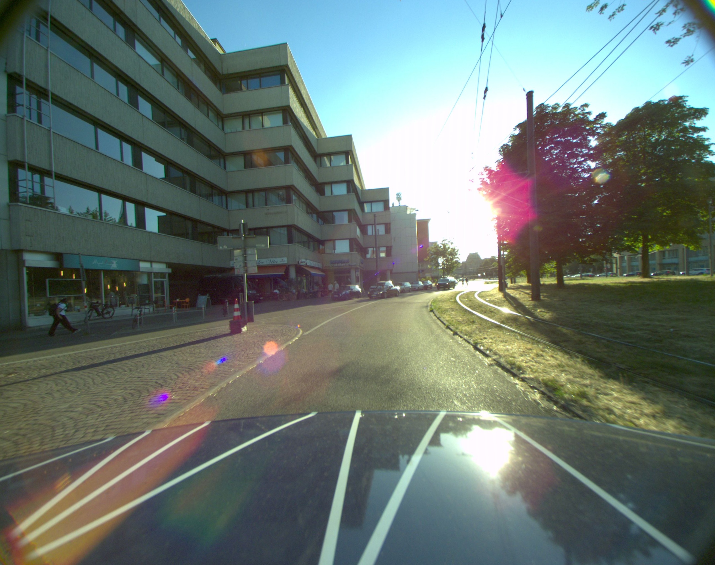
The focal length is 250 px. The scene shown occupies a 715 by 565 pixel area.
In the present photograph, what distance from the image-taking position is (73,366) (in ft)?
19.6

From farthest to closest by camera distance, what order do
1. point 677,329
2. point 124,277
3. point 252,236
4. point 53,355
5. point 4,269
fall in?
point 252,236, point 124,277, point 4,269, point 53,355, point 677,329

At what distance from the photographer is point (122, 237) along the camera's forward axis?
15155 mm

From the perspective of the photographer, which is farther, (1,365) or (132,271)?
(132,271)

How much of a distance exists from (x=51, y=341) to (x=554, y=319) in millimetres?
19330

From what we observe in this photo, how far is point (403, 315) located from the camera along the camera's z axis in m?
12.4

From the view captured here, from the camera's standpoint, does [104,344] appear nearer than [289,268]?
Yes

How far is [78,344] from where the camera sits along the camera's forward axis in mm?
9500

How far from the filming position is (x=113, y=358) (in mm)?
6563

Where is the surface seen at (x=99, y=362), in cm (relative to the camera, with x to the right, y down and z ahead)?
(-636, 190, 616)

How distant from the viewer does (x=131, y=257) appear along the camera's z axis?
616 inches

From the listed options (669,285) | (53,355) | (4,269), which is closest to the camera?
(53,355)

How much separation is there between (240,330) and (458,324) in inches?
301

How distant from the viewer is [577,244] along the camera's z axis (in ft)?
48.9

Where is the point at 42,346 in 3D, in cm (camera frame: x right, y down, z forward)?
(-1162, 225, 922)

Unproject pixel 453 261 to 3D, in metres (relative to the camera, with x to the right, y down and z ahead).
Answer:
(29.14, -7.46, 77.56)

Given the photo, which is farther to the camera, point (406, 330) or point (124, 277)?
point (124, 277)

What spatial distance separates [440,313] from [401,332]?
15.1 feet

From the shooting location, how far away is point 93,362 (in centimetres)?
619

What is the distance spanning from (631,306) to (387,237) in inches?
1350

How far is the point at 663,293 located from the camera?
38.7ft

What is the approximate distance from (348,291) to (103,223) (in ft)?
57.2

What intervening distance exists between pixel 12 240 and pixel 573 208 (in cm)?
2868
